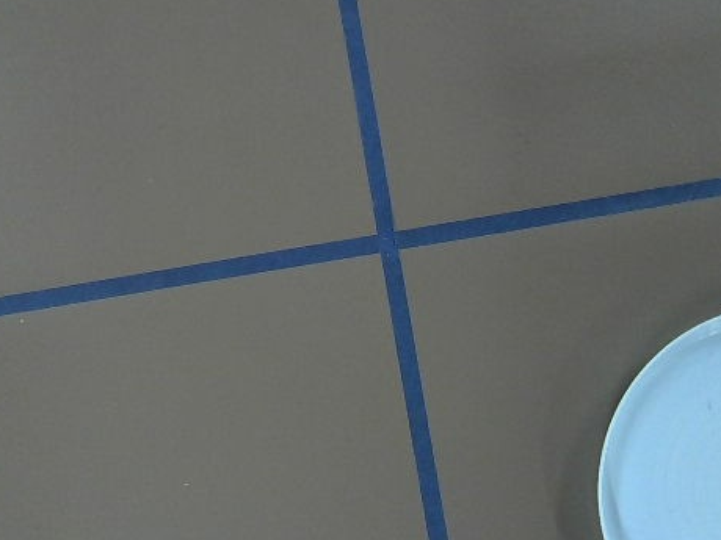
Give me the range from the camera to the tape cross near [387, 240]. 38.7 cm
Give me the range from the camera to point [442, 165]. 39.2 cm
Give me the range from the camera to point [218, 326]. 37.8 cm
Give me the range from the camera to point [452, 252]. 38.8 cm
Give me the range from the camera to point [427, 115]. 39.4 cm
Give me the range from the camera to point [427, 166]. 39.1 cm
